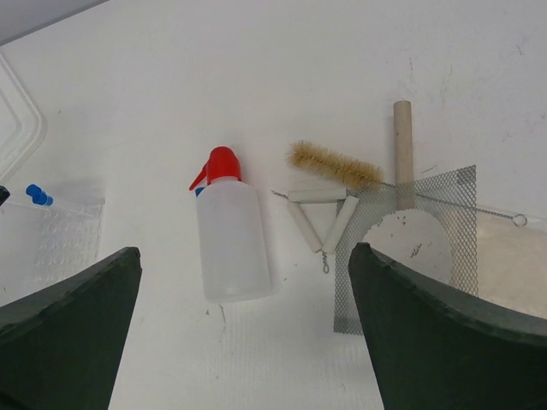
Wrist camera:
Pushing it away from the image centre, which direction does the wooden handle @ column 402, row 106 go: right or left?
right
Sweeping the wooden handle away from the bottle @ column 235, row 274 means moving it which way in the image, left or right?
right
